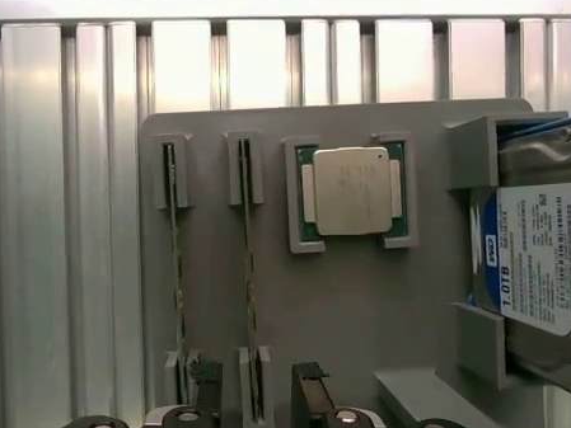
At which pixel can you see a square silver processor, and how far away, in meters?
(351, 191), 0.252 meters

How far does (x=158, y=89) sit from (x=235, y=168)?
6.7 centimetres

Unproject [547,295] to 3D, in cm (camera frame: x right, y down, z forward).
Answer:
(10.4, 3.3, 20.9)

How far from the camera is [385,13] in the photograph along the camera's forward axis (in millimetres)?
276

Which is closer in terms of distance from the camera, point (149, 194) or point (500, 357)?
point (500, 357)

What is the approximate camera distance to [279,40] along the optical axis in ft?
0.89

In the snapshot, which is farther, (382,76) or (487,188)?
(382,76)

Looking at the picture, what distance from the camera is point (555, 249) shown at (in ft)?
0.67

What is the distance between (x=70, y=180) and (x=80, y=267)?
47 mm

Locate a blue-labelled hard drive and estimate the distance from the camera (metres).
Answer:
(569, 272), 0.196 metres

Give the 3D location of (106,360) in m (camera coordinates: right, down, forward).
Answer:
(-0.096, 0.079, 0.259)

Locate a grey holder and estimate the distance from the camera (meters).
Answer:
(365,330), 0.267 meters

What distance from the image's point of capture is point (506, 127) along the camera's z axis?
0.24 m

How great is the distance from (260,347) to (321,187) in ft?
0.28

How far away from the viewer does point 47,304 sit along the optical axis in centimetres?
25.5

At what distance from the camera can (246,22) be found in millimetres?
267

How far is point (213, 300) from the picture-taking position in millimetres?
257

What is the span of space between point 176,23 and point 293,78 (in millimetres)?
69

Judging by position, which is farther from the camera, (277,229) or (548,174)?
(277,229)

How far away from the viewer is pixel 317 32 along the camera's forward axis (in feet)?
0.89
